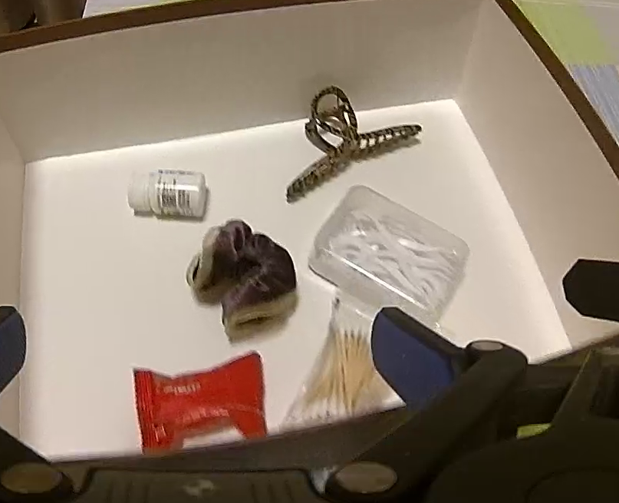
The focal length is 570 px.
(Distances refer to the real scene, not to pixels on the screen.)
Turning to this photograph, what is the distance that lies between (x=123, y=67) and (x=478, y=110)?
0.843 feet

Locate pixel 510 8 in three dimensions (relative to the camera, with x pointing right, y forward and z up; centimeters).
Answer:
(13.5, 32.8, 14.9)

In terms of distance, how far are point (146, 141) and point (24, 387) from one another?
192 mm

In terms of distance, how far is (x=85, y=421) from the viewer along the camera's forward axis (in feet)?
0.966

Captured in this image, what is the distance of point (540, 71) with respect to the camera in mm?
316

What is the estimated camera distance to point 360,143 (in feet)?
1.302

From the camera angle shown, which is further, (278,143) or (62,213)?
(278,143)

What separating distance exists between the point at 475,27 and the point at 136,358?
1.034 ft

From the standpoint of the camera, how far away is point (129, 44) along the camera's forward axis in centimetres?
31.3

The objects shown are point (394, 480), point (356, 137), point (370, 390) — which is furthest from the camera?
point (356, 137)

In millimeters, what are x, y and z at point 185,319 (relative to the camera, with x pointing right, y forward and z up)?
(-73, 333, -41)

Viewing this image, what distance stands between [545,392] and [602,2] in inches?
24.02

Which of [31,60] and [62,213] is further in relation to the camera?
[62,213]

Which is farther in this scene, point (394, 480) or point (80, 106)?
point (80, 106)

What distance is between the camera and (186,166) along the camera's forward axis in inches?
15.28

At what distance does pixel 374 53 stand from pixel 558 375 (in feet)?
1.062

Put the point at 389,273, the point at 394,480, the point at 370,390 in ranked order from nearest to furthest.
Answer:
the point at 394,480, the point at 370,390, the point at 389,273

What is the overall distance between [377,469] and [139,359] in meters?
0.273

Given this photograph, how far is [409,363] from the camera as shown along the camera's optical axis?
0.392ft

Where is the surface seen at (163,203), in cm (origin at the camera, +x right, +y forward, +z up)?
(-9.2, 35.1, 3.0)

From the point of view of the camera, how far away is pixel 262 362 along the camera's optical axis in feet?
1.061

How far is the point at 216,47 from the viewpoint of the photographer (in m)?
0.334

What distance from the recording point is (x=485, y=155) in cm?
41.0
